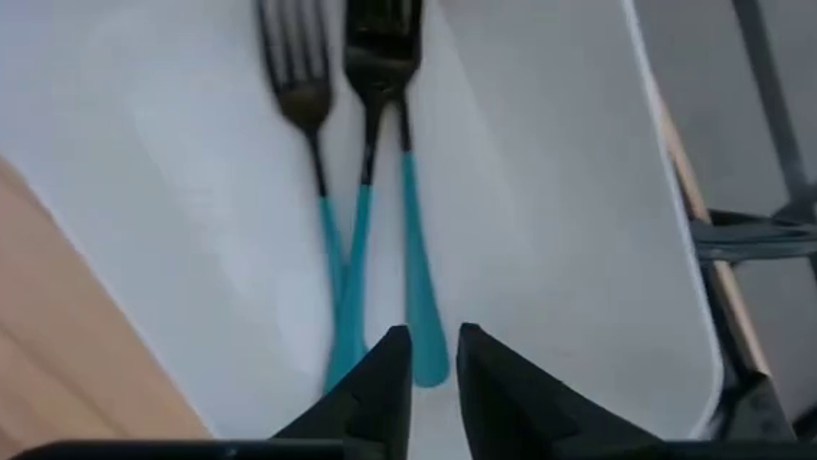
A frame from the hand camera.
Along the gripper's forward direction, how far do the fingertips have left to the fork at 379,71?
1) 2.9 cm
2) 4.8 cm
3) 1.8 cm
4) 7.8 cm
-> 4
how far from the blue handle at 428,338 are the gripper tips right now
1) 8.5 cm
2) 14.7 cm
3) 4.9 cm
4) 25.3 cm
-> 1
How far sideways must you move the gripper to be aligned with the fork at 379,71?
-> left 1.6 cm
